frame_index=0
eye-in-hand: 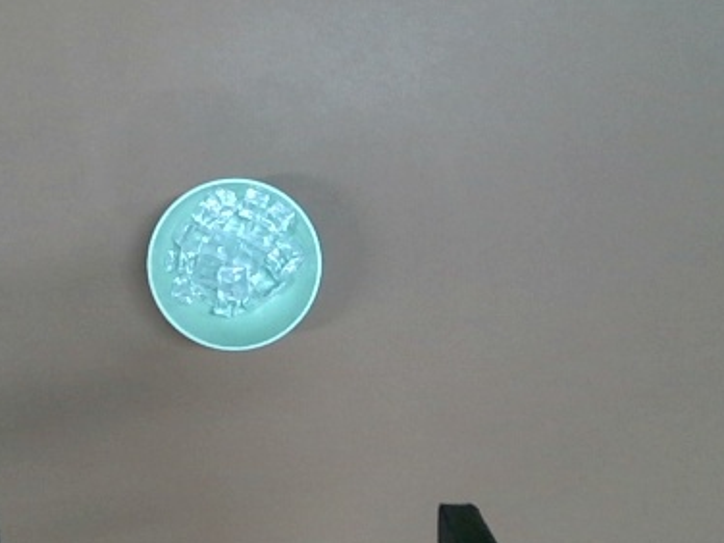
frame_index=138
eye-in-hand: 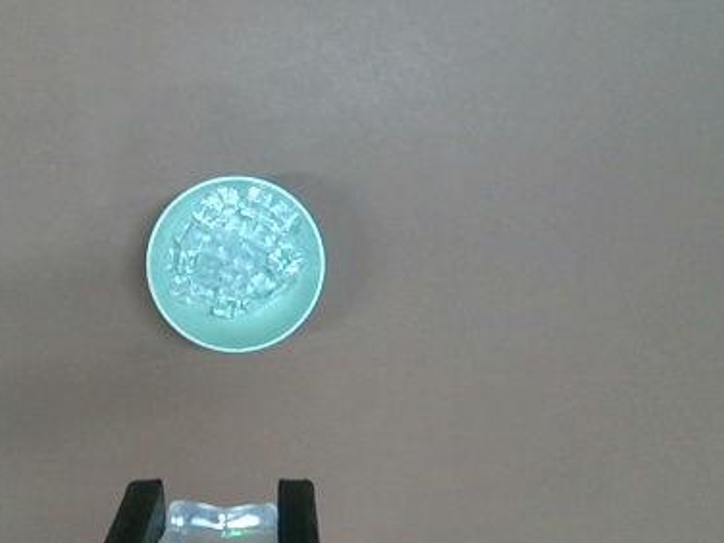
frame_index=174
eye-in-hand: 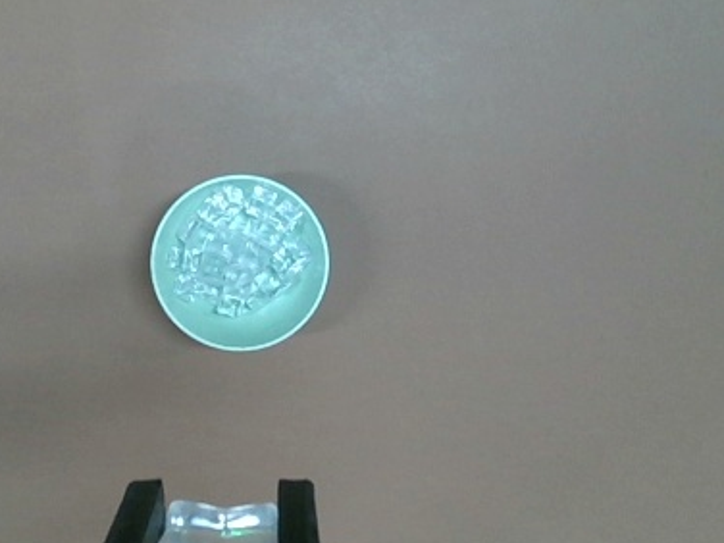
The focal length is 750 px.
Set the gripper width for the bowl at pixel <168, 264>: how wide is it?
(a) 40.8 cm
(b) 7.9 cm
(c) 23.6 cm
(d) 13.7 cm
d
